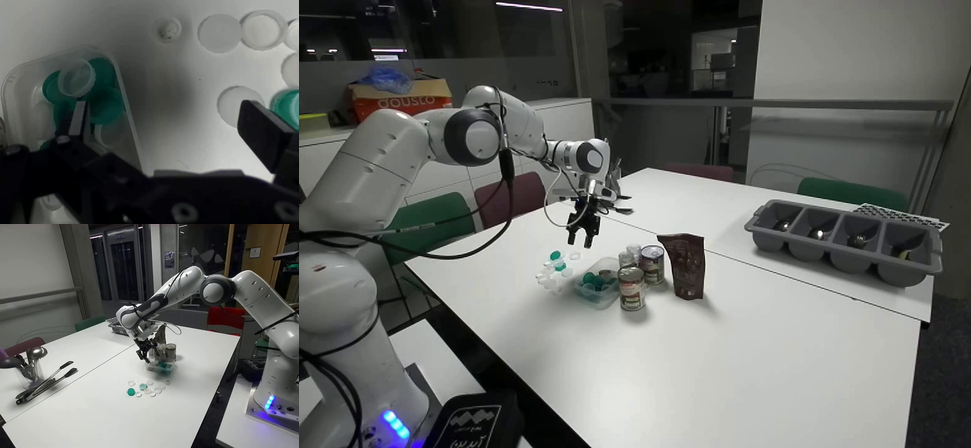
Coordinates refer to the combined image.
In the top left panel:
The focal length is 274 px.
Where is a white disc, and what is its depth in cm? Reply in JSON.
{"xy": [231, 102], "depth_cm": 26.2}
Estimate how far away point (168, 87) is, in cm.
28.4
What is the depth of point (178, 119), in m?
0.276
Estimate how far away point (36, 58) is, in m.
0.320
